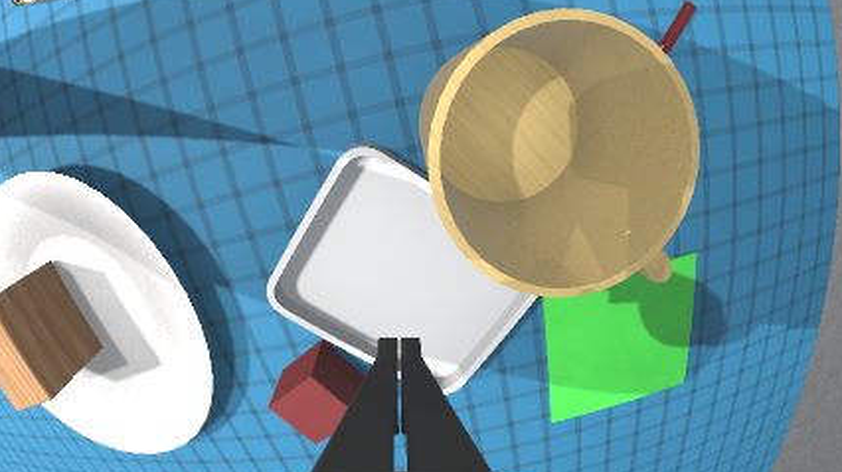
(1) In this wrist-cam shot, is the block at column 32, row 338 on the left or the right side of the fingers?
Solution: left
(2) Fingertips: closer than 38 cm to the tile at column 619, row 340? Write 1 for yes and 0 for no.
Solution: 1
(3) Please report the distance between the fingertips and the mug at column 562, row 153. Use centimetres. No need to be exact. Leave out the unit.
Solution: 13
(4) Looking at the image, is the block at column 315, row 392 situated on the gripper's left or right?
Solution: left
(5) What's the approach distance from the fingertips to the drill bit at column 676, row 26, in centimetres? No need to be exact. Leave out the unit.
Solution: 8
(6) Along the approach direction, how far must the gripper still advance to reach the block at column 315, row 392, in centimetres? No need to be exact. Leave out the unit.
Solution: 6
